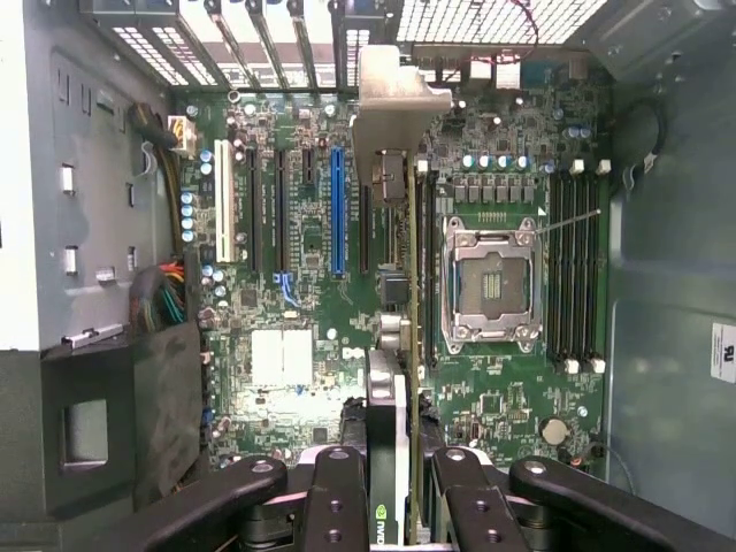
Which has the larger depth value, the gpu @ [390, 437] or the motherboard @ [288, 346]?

motherboard

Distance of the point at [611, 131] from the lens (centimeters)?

33.7

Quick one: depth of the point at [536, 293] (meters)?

0.344

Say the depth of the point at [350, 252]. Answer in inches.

13.3

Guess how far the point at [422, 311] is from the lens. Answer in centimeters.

34.1

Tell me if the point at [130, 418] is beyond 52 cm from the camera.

No

